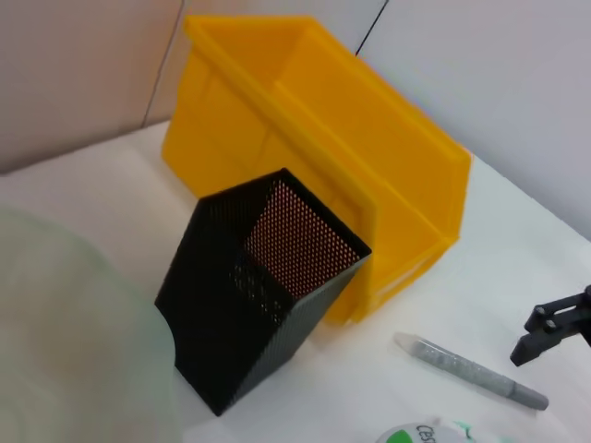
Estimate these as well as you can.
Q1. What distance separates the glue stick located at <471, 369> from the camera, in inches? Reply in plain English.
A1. The glue stick located at <471, 369> has a depth from the camera of 16.8 in.

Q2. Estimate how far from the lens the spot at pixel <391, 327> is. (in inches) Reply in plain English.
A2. The distance from the camera to the spot at pixel <391, 327> is 17.3 in.

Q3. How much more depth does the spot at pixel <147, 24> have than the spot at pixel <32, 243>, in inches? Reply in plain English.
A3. From the camera, the spot at pixel <147, 24> is more distant than the spot at pixel <32, 243> by 4.3 in.

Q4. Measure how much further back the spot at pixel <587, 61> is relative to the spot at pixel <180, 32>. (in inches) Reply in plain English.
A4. Seen from the camera, the spot at pixel <587, 61> lies further off than the spot at pixel <180, 32> by about 8.7 in.

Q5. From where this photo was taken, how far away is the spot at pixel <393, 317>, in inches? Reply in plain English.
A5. The spot at pixel <393, 317> has a depth from the camera of 17.7 in.

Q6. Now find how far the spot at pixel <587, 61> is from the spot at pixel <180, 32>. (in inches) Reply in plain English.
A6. The actual distance between the spot at pixel <180, 32> and the spot at pixel <587, 61> is close to 19.1 in.

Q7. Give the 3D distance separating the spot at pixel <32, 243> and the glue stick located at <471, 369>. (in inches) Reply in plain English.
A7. The spot at pixel <32, 243> and the glue stick located at <471, 369> are 12.5 in apart.

